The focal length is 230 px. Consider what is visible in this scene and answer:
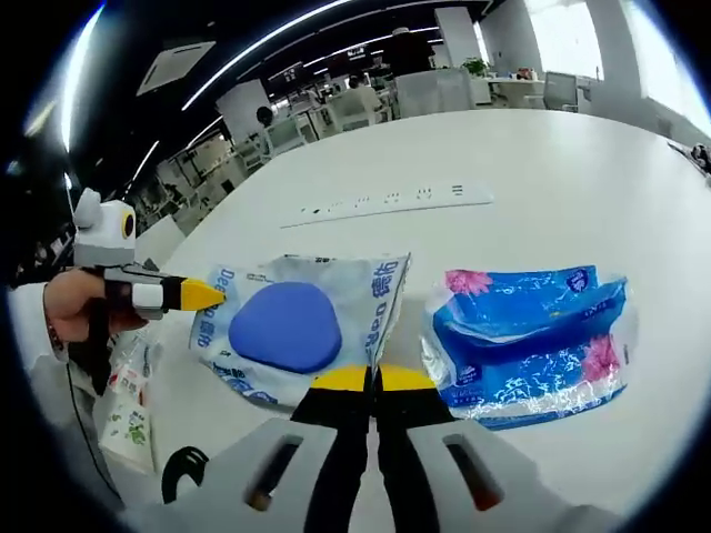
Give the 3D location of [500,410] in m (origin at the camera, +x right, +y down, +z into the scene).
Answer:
(0.072, 0.081, 0.092)

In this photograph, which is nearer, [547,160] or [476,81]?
[547,160]

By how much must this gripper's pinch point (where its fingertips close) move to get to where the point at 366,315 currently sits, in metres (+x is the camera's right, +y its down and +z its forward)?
(-0.012, -0.021, 0.014)

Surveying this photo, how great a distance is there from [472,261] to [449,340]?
9.0cm

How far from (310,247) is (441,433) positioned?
9.61 inches

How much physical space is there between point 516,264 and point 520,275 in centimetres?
1.7

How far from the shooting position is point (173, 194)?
3.554 metres

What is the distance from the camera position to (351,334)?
0.461 feet

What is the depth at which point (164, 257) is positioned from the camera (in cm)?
135.4

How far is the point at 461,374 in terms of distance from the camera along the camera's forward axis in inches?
4.51

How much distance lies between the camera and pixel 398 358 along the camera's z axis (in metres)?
0.143

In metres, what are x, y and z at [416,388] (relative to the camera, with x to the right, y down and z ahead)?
(0.020, 0.051, 0.082)

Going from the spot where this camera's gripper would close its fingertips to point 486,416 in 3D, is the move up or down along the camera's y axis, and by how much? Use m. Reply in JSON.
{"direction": "down", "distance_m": 0.029}

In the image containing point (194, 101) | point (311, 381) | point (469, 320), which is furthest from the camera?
point (194, 101)

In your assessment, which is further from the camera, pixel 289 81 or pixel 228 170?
pixel 228 170

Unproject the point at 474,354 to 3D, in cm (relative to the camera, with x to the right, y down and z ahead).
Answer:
(5.9, 5.2, 11.1)

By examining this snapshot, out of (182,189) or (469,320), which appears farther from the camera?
(182,189)

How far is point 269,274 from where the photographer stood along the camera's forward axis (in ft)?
0.694

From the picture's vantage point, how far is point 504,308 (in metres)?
0.134

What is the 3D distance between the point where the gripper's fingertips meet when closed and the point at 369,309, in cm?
3.1

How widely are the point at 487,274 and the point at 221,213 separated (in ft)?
2.116

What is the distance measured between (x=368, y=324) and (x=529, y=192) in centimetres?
23.8

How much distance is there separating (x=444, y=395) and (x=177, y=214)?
16.546 feet

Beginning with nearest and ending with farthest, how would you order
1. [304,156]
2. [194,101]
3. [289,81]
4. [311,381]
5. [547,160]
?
1. [311,381]
2. [547,160]
3. [304,156]
4. [289,81]
5. [194,101]

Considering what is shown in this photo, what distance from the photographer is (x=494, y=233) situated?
0.194 metres

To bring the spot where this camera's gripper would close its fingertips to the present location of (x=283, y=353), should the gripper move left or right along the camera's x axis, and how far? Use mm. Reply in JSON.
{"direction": "left", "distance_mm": 71}

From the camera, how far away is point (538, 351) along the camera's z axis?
101 millimetres
